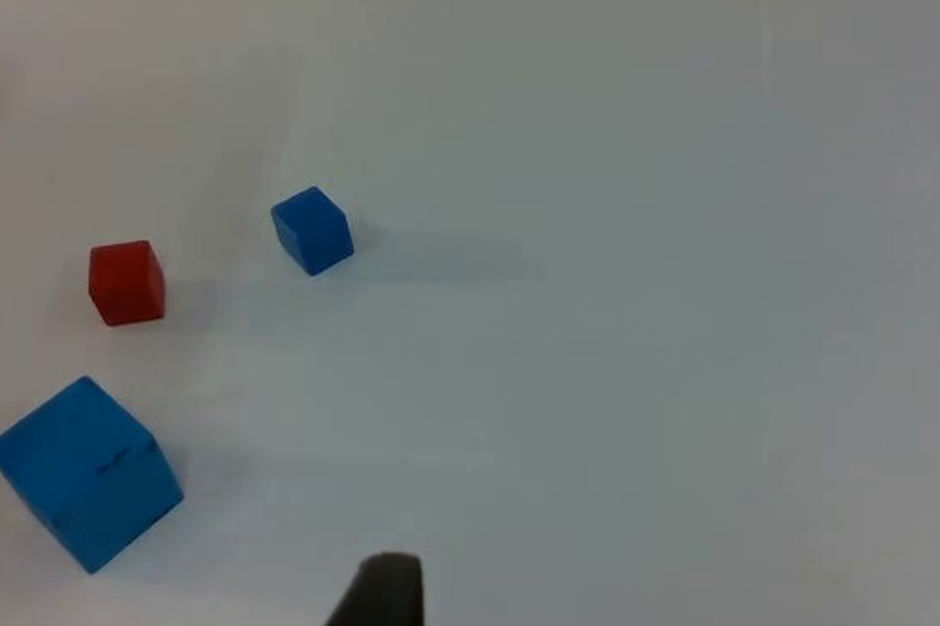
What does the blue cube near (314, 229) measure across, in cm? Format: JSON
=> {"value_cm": 3.7}
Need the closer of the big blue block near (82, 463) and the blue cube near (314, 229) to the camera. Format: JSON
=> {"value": "big blue block"}
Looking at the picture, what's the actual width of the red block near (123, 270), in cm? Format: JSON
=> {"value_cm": 3.6}
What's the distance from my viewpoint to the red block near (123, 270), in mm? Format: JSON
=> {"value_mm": 512}
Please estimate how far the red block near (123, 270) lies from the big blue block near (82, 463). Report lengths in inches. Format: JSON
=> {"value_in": 5.2}
